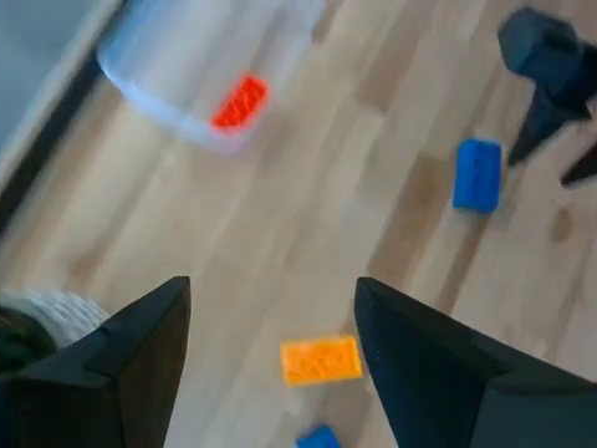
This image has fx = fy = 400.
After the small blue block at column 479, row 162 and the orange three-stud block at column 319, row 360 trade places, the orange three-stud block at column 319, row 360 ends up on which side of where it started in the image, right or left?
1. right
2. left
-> 1. right
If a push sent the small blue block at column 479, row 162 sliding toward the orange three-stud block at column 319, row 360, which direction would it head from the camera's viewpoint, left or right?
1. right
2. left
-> 2. left
